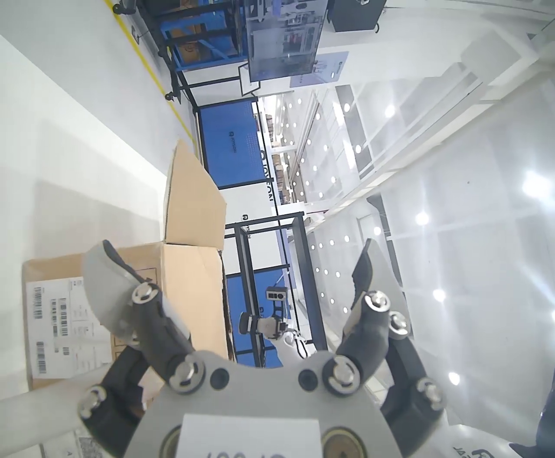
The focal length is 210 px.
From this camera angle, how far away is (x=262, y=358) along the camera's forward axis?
112.4 centimetres

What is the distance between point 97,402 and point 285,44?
3019 millimetres

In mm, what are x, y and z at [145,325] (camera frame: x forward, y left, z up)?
(68, 40, -31)

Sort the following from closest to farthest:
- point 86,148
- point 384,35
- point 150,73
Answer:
point 86,148 < point 150,73 < point 384,35

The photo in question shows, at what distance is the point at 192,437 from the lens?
45 mm

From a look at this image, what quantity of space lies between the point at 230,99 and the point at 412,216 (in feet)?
13.685

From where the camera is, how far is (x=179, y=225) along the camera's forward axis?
9.66 inches

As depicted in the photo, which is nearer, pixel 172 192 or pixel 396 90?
pixel 172 192

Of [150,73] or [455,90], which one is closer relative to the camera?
[150,73]

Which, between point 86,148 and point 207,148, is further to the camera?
point 207,148

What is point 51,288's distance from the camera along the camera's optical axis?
196 mm

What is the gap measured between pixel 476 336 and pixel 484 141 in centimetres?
321.0

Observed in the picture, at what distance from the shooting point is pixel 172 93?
2.376 meters

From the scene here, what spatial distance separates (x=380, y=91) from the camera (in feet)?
12.984

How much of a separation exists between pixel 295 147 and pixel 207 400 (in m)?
5.872

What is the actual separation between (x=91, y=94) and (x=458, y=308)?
543.0 cm

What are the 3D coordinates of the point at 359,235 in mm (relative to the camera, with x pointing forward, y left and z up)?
(5283, -2413, -66)

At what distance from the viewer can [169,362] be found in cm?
6.4

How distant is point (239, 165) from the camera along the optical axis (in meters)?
3.388

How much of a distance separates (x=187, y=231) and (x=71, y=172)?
0.202 metres

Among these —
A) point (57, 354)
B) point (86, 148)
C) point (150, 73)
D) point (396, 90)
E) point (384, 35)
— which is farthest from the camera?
point (396, 90)

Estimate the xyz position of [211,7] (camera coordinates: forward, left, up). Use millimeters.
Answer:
(1830, 513, 2153)

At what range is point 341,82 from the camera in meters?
3.374
